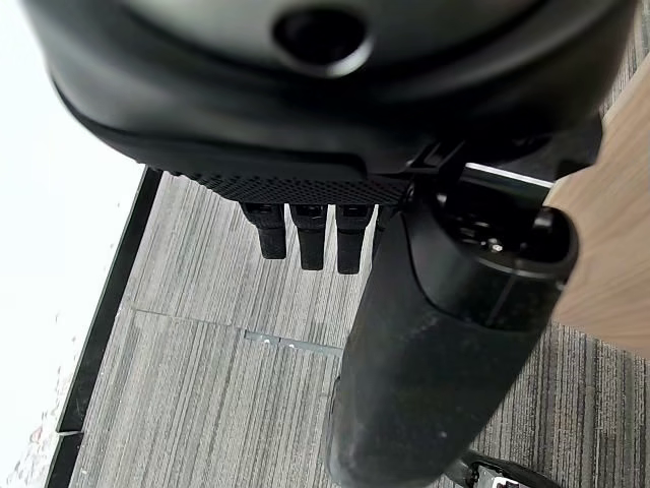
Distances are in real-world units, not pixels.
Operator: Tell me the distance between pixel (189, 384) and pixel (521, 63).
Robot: 70.5 cm
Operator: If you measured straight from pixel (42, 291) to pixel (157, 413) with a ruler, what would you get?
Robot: 31.3 cm
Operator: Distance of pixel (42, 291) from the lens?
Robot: 56.6 cm
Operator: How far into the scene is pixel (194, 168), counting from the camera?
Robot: 6.2 cm
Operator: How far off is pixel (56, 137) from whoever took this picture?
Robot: 56.8 cm
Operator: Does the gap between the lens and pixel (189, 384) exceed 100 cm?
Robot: no
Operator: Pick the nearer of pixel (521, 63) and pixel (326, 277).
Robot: pixel (521, 63)
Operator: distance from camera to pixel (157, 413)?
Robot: 60.5 cm
